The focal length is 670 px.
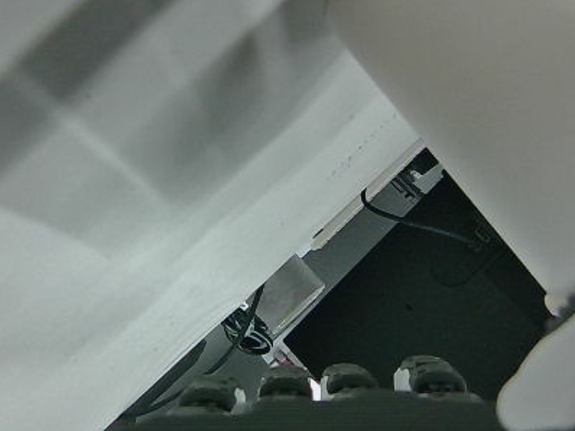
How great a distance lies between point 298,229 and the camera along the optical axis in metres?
0.43

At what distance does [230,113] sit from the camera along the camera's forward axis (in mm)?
201

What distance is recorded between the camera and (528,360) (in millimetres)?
84

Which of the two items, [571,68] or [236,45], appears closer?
[571,68]

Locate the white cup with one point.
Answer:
[519, 101]

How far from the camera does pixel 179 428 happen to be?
9.3 cm

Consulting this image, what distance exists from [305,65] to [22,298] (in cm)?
11.2

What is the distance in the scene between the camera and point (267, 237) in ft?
1.26

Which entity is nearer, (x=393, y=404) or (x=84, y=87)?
(x=393, y=404)

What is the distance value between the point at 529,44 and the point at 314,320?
1.992ft

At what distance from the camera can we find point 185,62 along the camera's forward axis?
6.22 inches

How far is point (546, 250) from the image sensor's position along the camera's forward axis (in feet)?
0.47

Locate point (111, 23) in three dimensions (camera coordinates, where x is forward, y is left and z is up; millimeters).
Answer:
(126, 33, 36)

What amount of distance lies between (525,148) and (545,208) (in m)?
0.01

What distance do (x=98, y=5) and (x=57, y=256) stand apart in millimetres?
92

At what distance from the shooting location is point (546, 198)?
14.1 centimetres

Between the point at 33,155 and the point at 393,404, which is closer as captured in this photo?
the point at 393,404

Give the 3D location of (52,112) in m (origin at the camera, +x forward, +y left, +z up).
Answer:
(0.134, 0.047, 0.021)
